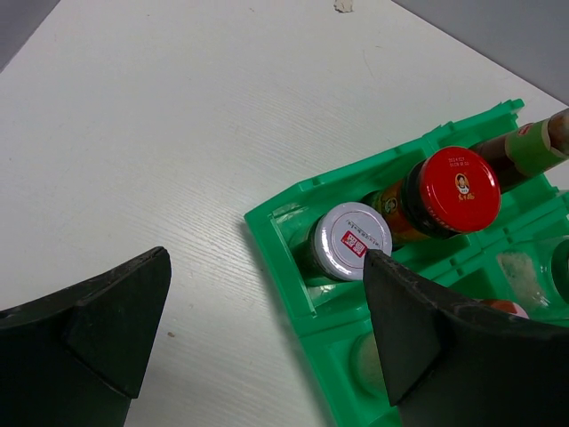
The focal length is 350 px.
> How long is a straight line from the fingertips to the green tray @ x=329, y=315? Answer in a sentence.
Measured from the fingertips, the green tray @ x=329, y=315 is 6.3in away.
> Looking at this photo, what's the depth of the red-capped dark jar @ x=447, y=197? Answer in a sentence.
The red-capped dark jar @ x=447, y=197 has a depth from the camera of 9.9in.
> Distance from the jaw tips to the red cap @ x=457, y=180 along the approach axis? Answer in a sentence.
The approach-axis offset between the TCP and the red cap @ x=457, y=180 is 4.0in.
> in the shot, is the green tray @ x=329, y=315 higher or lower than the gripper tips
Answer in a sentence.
The green tray @ x=329, y=315 is lower in the shot.
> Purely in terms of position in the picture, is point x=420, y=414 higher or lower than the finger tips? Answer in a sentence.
In the picture, point x=420, y=414 appears lower than the finger tips.
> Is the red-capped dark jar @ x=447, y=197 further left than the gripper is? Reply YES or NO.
NO
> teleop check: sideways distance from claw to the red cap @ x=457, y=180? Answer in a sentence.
Laterally, the red cap @ x=457, y=180 lies away from the gripper tips by 5.4in right.
